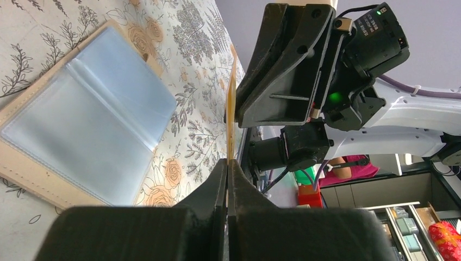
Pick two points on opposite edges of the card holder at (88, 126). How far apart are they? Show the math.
Actual span: about 9.6 cm
Edges: (52, 77), (146, 171)
Apparent span = sqrt((146 - 52)^2 + (171 - 77)^2) = 133 px
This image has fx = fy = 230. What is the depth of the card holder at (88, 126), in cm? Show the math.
Depth = focal length * actual span / apparent span = 230 * 9.6 / 133 = 16.6 cm
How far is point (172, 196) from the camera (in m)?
0.234
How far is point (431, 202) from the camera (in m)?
3.609
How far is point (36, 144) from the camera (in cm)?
13.2
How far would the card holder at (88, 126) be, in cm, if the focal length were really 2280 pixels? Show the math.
Depth = focal length * actual span / apparent span = 2280 * 9.6 / 133 = 164.6 cm
